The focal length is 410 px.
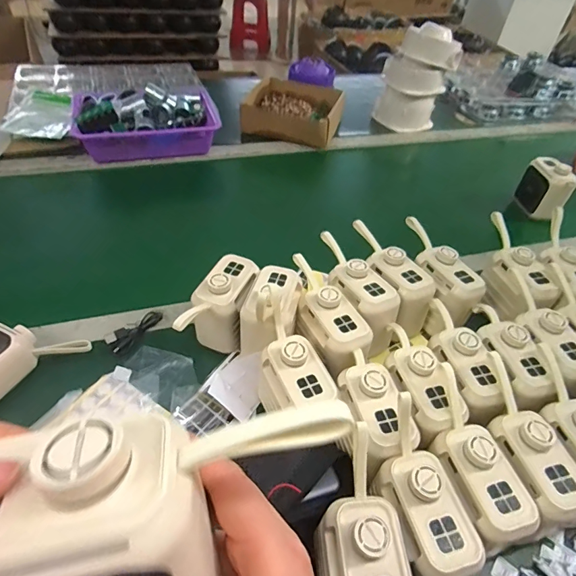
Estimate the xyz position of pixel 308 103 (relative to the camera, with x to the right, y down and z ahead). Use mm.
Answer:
(52, -469, 1036)

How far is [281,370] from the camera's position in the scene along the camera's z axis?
389 mm

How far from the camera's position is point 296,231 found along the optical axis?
1.211 meters

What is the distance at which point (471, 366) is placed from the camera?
0.407 meters

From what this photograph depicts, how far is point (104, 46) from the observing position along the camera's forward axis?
216.5 centimetres

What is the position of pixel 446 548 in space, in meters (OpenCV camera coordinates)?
(0.114, 0.186, 0.291)

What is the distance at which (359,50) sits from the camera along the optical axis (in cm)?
182.4

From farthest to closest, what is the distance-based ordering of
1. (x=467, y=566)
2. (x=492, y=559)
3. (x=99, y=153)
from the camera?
(x=99, y=153)
(x=492, y=559)
(x=467, y=566)

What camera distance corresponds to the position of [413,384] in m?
0.391

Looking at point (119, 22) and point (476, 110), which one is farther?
point (119, 22)

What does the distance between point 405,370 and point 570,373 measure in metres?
0.167

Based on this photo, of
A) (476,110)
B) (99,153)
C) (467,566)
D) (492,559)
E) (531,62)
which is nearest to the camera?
(467,566)

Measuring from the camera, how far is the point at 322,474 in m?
0.357

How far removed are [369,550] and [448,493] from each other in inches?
3.34

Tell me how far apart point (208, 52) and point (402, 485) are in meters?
2.561

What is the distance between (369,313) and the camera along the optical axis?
1.483ft

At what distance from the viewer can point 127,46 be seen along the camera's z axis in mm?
2208

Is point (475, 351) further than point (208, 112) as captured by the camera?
No

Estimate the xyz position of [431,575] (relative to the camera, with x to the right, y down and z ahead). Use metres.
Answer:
(0.100, 0.202, 0.286)

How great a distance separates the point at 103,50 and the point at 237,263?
2.290 m

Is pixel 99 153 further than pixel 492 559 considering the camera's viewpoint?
Yes

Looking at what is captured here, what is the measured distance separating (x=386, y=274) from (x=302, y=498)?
0.270 metres

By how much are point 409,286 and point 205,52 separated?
237.6 cm
